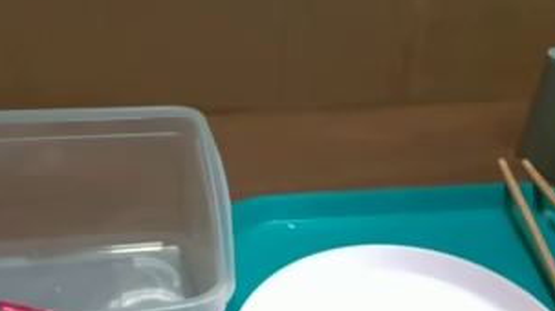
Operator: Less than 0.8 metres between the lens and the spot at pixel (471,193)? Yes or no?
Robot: yes
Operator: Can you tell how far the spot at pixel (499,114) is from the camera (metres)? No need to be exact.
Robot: 0.65 metres
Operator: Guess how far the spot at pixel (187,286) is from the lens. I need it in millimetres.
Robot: 365 millimetres
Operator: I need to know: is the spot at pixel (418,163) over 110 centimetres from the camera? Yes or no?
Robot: no
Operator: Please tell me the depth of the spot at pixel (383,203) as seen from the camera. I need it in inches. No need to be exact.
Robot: 18 inches
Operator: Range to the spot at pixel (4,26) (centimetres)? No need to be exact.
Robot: 55 centimetres
